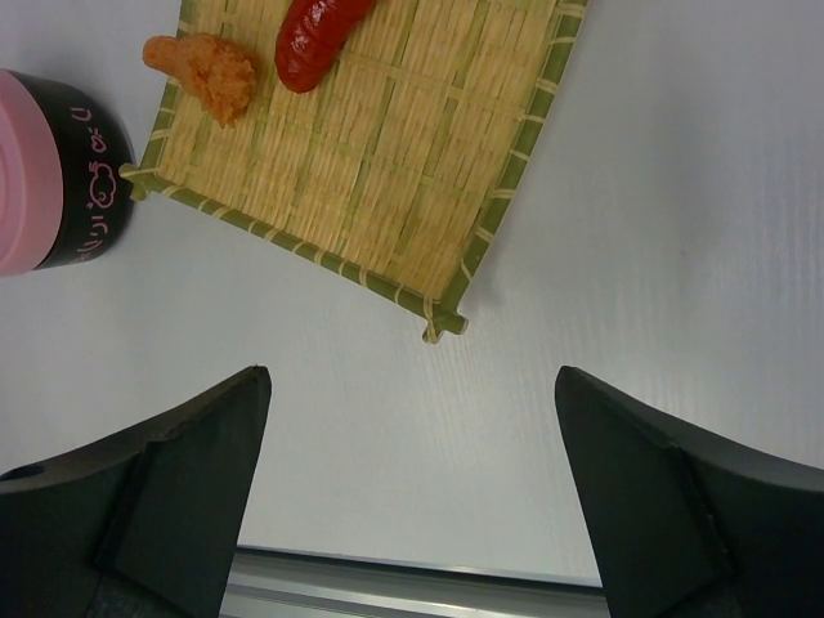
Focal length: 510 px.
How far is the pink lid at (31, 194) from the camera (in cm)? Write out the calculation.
Real size ≈ 9.5 cm
Opposite edges: (31, 97), (31, 269)
Apparent size = 269 - 97 = 172 px
Depth = focal length * real size / apparent size = 510 * 9.5 / 172 = 28.2 cm
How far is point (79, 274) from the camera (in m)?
0.37
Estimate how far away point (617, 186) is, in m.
0.23
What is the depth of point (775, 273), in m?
0.21
